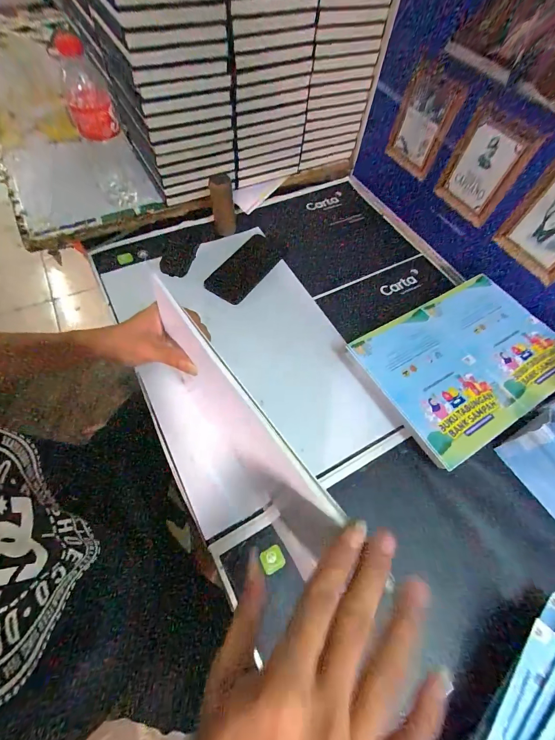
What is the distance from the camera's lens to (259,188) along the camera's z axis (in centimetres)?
67.9

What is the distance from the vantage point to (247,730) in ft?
0.457

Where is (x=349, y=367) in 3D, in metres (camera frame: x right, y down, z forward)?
(0.121, -0.004, 0.522)

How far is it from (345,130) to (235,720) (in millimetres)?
933

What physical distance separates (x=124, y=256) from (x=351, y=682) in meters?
0.656

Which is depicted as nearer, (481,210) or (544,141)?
(544,141)

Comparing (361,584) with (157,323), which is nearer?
(361,584)

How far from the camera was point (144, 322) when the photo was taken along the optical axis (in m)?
0.328

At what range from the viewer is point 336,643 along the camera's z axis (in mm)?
158

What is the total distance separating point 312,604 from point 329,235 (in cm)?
70.9

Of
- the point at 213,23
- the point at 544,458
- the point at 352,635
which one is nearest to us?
the point at 352,635

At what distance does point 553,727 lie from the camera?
0.277 metres

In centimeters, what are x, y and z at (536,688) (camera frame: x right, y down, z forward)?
(24.3, 29.9, 29.2)

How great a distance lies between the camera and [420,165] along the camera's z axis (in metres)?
0.669

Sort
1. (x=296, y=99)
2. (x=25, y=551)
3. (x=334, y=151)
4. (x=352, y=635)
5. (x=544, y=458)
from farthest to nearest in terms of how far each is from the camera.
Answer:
(x=334, y=151)
(x=296, y=99)
(x=544, y=458)
(x=25, y=551)
(x=352, y=635)

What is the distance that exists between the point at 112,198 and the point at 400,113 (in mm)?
604

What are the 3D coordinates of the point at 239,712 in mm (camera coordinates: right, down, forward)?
(-18, 160, 145)

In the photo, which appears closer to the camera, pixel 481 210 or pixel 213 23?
pixel 213 23

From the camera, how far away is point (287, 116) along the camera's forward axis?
60.3cm

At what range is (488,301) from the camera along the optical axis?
1.759ft

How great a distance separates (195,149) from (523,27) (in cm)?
51.6

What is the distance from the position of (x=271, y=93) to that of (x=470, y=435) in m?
0.672

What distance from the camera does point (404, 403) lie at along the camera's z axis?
1.408 feet
